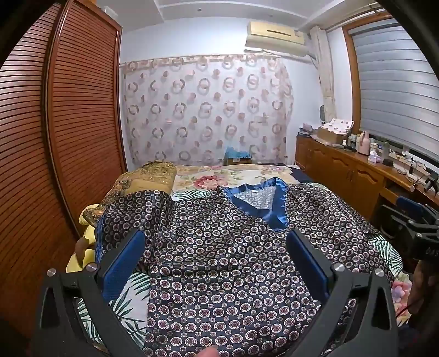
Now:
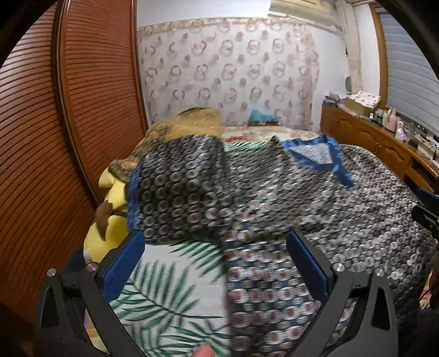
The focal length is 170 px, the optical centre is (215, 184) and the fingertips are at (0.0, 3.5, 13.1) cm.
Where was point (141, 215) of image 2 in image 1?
[104, 251]
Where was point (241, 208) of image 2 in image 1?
[170, 250]
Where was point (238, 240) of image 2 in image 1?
[159, 273]
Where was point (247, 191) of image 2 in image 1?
[179, 237]
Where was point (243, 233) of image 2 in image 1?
[162, 269]
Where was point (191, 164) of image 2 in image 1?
[138, 216]
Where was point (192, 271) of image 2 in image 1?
[131, 290]
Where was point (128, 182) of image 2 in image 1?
[96, 226]
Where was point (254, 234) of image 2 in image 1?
[171, 270]
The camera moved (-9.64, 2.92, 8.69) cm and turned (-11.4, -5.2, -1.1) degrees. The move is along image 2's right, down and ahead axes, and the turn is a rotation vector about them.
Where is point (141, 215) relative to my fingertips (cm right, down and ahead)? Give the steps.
Same point in image 1: (104, 251)
Lens distortion: too large to triangulate
Depth by eye ≈ 23.2 cm
Right of the camera ≈ -10.9 cm
Down from the camera ≈ 4.5 cm
From the fingertips = (right, down, depth) - fingertips = (-10.9, 4.5, 23.2) - (0.0, 3.5, 13.1) = (-10.9, 1.0, 10.1) cm
Between the fingers? no
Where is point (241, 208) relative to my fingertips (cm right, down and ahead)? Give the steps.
Same point in image 1: (170, 250)
Lens distortion: too large to triangulate
Depth by eye ≈ 23.8 cm
Right of the camera = (x - centre x) * depth / focal length = (241 - 215) * 23.8 / 170 = 3.6 cm
Down from the camera = (y - centre y) * depth / focal length = (208 - 184) * 23.8 / 170 = 3.4 cm
From the fingertips = (right, down, depth) - fingertips = (3.6, 3.4, 23.8) - (0.0, 3.5, 13.1) = (3.6, -0.1, 10.7) cm
Between the fingers? no
